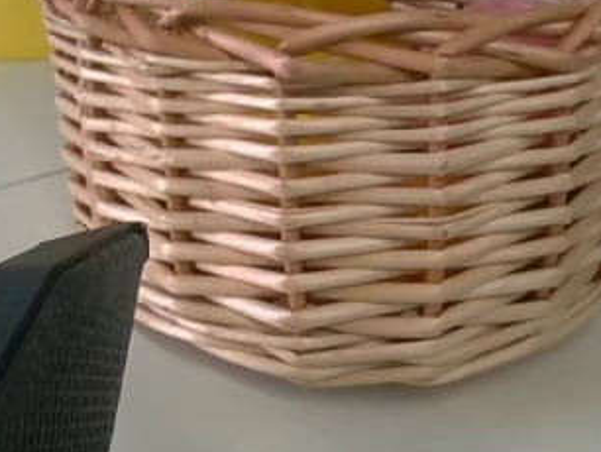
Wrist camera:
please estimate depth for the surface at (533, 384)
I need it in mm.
223 millimetres.

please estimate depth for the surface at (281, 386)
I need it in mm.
223 millimetres.

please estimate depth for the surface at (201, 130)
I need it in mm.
175 millimetres.

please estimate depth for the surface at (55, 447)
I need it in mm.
74 millimetres.

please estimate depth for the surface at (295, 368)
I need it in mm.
197 millimetres.

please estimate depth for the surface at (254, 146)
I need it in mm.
169 millimetres.

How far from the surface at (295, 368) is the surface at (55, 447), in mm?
125 millimetres.

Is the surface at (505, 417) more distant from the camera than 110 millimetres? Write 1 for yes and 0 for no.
1

